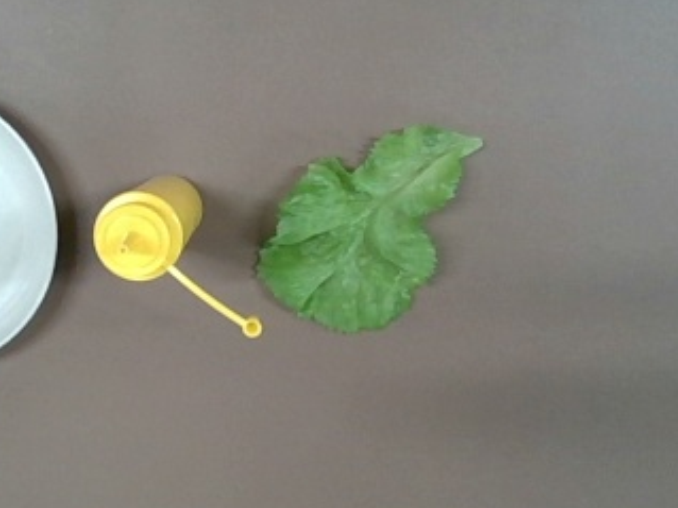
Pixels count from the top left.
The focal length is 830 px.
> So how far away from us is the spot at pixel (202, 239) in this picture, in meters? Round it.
I'd estimate 0.57 m.
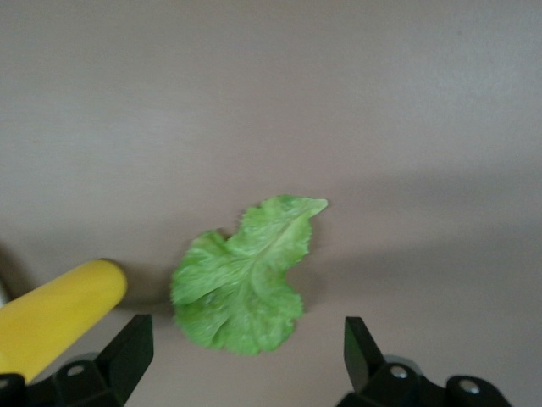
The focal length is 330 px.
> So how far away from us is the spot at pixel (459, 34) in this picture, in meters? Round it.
I'd estimate 0.26 m.
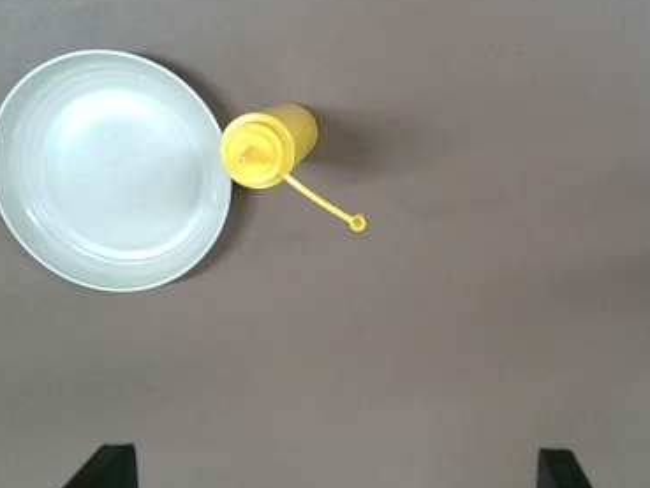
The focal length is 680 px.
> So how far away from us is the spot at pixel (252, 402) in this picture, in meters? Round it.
I'd estimate 0.64 m.
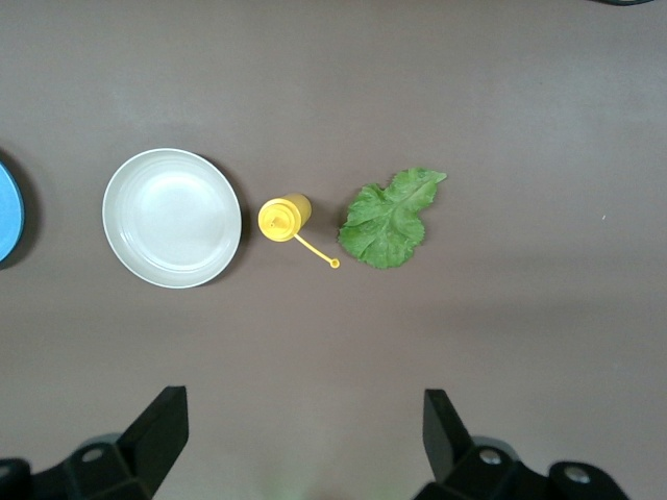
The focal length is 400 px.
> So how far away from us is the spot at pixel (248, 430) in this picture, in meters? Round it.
I'd estimate 0.66 m.
